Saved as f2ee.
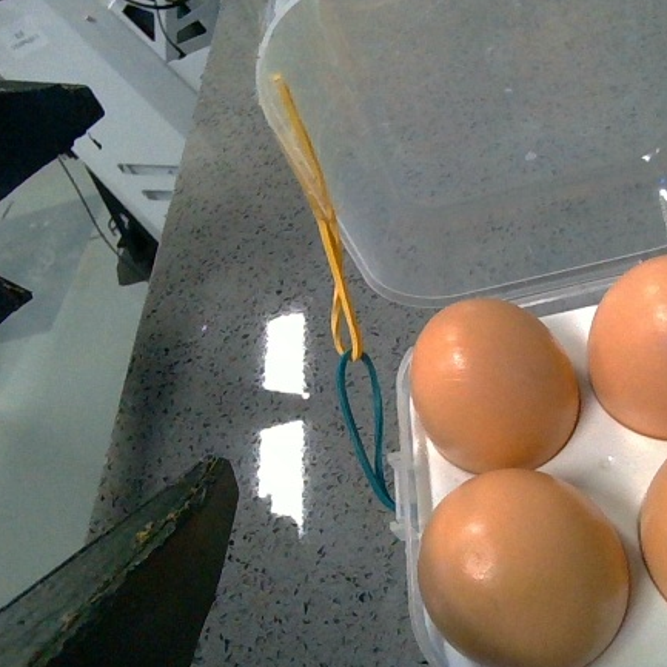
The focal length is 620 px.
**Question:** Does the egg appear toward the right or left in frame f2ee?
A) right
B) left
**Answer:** A

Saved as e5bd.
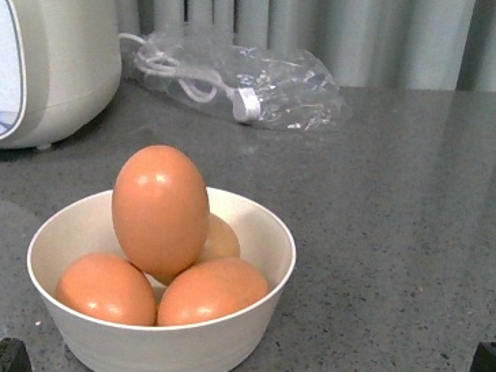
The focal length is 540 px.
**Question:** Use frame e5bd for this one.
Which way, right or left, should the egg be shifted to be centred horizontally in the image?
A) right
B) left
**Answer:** A

